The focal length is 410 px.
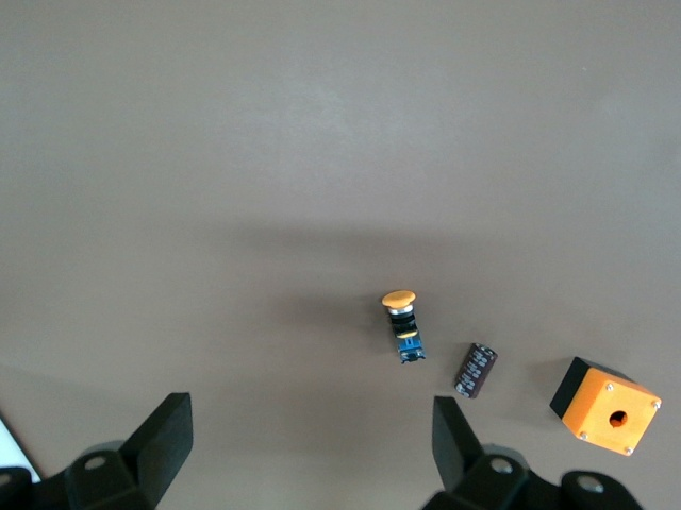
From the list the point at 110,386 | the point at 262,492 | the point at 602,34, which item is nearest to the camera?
the point at 602,34

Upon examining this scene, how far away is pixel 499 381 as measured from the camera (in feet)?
1.713

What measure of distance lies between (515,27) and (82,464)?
1.673 feet

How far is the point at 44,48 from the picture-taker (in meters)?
0.439

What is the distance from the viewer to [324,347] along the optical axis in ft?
1.680

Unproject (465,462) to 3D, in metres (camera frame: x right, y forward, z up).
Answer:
(0.034, 0.113, -0.057)

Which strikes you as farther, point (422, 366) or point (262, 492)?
point (262, 492)

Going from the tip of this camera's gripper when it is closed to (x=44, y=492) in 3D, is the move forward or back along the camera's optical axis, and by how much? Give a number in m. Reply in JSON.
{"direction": "back", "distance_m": 0.061}

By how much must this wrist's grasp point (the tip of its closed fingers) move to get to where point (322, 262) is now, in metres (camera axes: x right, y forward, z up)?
(-0.013, 0.326, 0.052)

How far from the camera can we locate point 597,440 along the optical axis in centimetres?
46.7

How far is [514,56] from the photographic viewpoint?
44.0 centimetres

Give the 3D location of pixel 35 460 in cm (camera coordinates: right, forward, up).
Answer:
(-41.0, 54.5, -27.3)

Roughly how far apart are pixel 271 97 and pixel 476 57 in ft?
0.738

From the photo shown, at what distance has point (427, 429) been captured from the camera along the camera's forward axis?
537mm

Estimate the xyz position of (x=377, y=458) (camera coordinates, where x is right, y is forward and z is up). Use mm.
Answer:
(45, 546, -270)

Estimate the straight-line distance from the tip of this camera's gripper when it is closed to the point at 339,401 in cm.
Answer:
38.5

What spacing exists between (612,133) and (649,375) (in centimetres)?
31.0

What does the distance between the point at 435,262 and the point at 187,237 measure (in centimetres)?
29.4

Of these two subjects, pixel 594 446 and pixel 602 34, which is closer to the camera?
pixel 602 34

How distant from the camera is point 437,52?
0.439 metres

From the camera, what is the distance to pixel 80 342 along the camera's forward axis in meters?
0.510

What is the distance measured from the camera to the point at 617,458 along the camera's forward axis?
0.546 m

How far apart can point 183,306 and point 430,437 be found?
0.359m

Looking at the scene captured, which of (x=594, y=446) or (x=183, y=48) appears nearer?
(x=183, y=48)

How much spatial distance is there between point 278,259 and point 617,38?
443 millimetres

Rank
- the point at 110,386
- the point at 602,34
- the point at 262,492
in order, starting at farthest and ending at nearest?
the point at 262,492 → the point at 110,386 → the point at 602,34

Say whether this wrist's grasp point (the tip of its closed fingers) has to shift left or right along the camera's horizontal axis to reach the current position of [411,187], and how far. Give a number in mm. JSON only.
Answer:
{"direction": "right", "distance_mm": 88}
